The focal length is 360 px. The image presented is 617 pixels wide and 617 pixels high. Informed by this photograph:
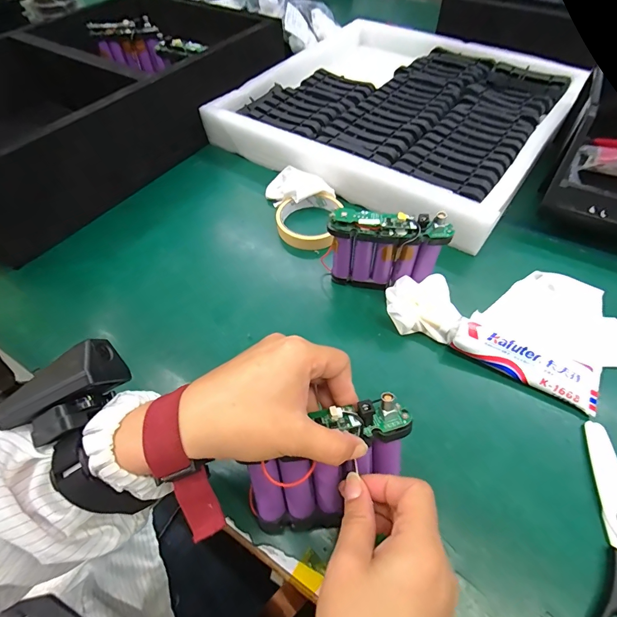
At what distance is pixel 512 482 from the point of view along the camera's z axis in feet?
0.933

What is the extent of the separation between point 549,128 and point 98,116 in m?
0.584

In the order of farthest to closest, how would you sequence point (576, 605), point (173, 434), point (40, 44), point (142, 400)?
point (40, 44) → point (576, 605) → point (142, 400) → point (173, 434)

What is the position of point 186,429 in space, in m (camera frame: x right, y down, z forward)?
(-0.064, 0.063, 0.188)

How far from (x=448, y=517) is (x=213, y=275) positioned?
0.344m

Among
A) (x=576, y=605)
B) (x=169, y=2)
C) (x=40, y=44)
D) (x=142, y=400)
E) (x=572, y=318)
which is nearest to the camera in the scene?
(x=142, y=400)

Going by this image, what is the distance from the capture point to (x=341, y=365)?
231 millimetres

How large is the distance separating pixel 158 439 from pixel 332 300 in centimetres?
26.8

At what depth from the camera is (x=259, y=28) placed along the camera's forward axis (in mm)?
589

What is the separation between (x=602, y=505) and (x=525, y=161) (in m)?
0.381

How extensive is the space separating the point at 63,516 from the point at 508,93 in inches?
28.67

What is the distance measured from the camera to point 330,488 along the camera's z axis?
24.9 centimetres

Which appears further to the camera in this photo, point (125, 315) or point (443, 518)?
point (125, 315)

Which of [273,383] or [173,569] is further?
[173,569]

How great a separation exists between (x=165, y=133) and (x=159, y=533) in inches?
20.77

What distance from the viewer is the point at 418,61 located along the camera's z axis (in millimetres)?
644

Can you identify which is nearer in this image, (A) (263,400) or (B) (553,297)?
(A) (263,400)

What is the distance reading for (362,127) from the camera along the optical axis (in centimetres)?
52.6

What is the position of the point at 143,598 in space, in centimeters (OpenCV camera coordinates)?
(-16.7, 29.3, 36.5)

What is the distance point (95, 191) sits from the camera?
1.610ft

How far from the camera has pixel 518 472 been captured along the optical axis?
289mm

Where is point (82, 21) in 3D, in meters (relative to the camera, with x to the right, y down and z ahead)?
(-0.396, -0.504, 0.641)

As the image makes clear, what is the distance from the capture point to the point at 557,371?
31.9 centimetres
